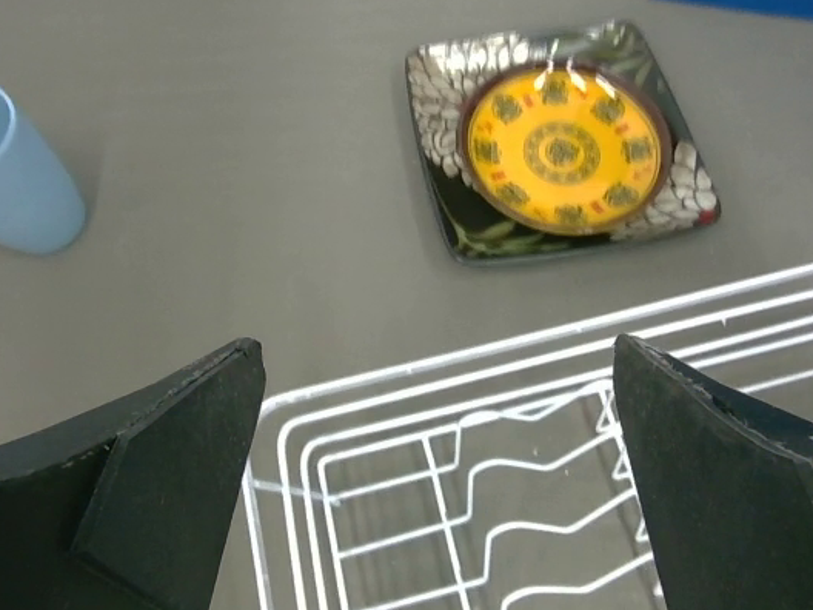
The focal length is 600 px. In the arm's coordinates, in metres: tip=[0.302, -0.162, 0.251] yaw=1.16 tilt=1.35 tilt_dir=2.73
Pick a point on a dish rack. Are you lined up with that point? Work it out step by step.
Dish rack: pixel (445, 496)
Where the gripper would land if it went straight down: (429, 485)
Gap right in the picture ≈ 0.010 m
Gap up in the picture ≈ -0.006 m
Picture right, in the arm's axes = (cos(yaw), sin(yaw)) = (cos(1.16), sin(1.16)) = (0.399, 0.917)
Picture up, in the arm's axes = (-sin(yaw), cos(yaw)) = (-0.917, 0.399)
Move = gap right × picture right + gap up × picture up = 0.010 × (0.399, 0.917) + (-0.006) × (-0.917, 0.399) = (0.009, 0.007) m
Goal = tip + move = (0.302, -0.162) + (0.009, 0.007) = (0.311, -0.155) m
Length of the move = √(0.009² + 0.007²) = 0.011 m
Lined up (within 0.02 m)? 0.011 < 0.02, so yes
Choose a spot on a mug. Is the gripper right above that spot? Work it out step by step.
Mug: pixel (0, 184)
Where the gripper would land if it went straight down: (429, 485)
Gap right in the picture ≈ -0.247 m
Gap up in the picture ≈ 0.148 m
Picture right, in the arm's axes = (cos(yaw), sin(yaw)) = (cos(1.16), sin(1.16)) = (0.399, 0.917)
Picture up, in the arm's axes = (-sin(yaw), cos(yaw)) = (-0.917, 0.399)
Move = gap right × picture right + gap up × picture up = -0.247 × (0.399, 0.917) + 0.148 × (-0.917, 0.399) = (-0.234, -0.167) m
Goal = tip + move = (0.302, -0.162) + (-0.234, -0.167) = (0.068, -0.329) m
Length of the move = √((-0.234)² + (-0.167)²) = 0.287 m
Lined up (within 0.02 m)? 0.287 ≥ 0.02, so no
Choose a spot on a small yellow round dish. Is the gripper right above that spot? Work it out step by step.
Small yellow round dish: pixel (565, 148)
Where the gripper would land if it went straight down: (429, 485)
Gap right in the picture ≈ 0.098 m
Gap up in the picture ≈ 0.231 m
Picture right, in the arm's axes = (cos(yaw), sin(yaw)) = (cos(1.16), sin(1.16)) = (0.399, 0.917)
Picture up, in the arm's axes = (-sin(yaw), cos(yaw)) = (-0.917, 0.399)
Move = gap right × picture right + gap up × picture up = 0.098 × (0.399, 0.917) + 0.231 × (-0.917, 0.399) = (-0.173, 0.182) m
Goal = tip + move = (0.302, -0.162) + (-0.173, 0.182) = (0.129, 0.020) m
Length of the move = √((-0.173)² + 0.182²) = 0.251 m
Lined up (within 0.02 m)? 0.251 ≥ 0.02, so no
